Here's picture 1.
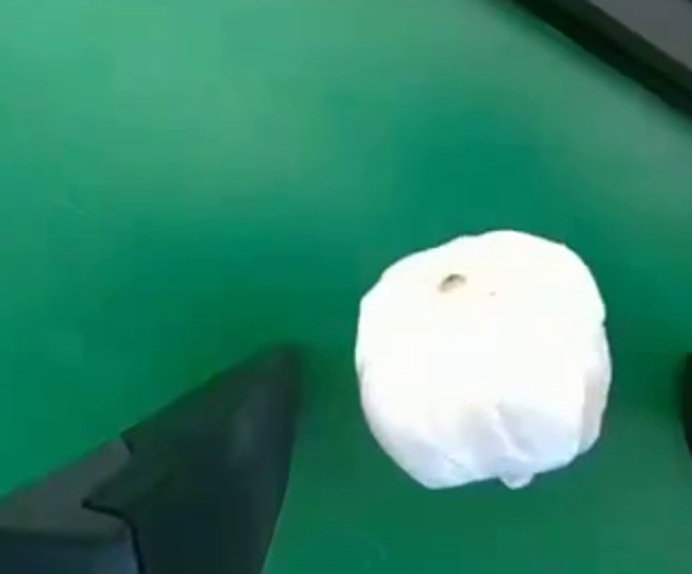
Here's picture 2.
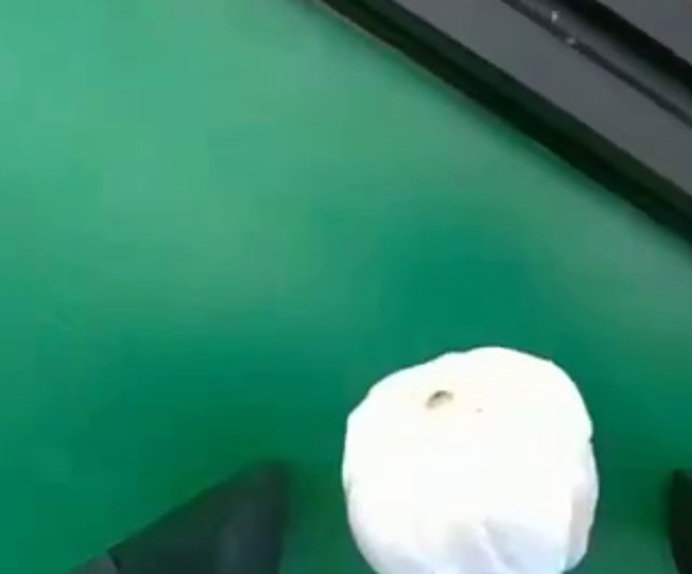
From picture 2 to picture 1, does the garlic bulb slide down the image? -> No.
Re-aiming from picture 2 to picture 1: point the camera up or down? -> Down.
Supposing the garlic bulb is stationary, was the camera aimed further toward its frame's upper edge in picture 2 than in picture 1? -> Yes.
